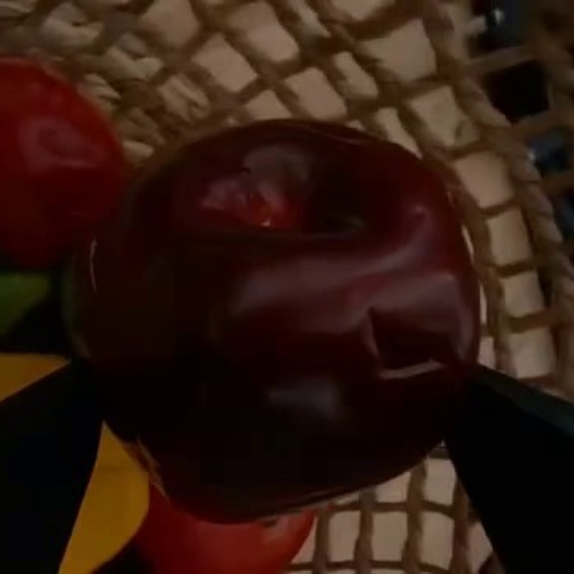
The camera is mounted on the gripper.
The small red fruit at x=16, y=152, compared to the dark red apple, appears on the left side in the image.
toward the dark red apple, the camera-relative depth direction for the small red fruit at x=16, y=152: closer
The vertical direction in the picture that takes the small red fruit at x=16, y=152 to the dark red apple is down.
